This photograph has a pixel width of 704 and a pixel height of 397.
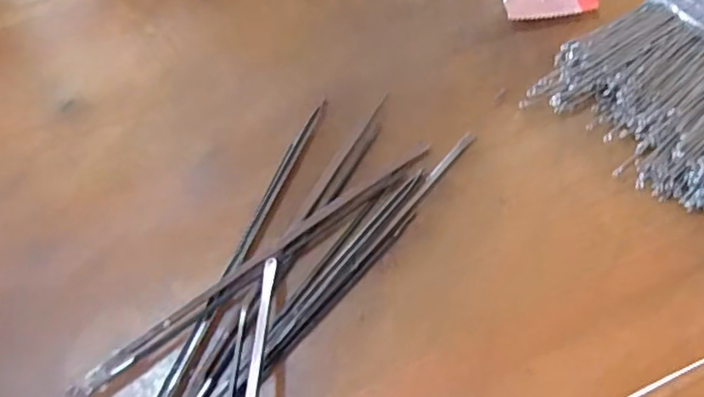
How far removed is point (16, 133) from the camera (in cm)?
31.5

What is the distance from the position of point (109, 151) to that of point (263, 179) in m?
0.08

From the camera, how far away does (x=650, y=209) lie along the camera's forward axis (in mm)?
292

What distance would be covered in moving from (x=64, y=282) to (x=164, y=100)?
10.2 cm

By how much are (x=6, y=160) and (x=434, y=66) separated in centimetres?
22.3

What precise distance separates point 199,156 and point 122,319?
8.4cm

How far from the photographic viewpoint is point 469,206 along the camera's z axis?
295mm

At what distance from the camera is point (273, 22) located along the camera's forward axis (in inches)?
13.48

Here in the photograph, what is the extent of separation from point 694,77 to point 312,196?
0.660 feet

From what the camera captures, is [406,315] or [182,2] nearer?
[406,315]

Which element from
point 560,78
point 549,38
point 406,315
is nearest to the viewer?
point 406,315

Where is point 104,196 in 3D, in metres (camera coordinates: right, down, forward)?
(-0.119, -0.002, 0.301)

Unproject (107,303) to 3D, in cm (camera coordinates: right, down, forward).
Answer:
(-10.9, 4.6, 28.3)

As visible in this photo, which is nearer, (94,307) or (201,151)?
(94,307)

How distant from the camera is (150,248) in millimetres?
293

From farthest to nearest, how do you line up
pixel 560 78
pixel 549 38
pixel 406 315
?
pixel 549 38 → pixel 560 78 → pixel 406 315

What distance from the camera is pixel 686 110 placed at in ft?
0.95

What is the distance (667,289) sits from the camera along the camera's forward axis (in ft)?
0.91

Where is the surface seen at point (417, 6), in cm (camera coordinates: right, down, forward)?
(3.9, -11.3, 34.6)

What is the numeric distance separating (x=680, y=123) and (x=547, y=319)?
0.12m

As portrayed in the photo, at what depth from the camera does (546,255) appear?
28.6 cm

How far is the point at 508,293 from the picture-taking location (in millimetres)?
277

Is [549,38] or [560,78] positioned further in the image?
[549,38]
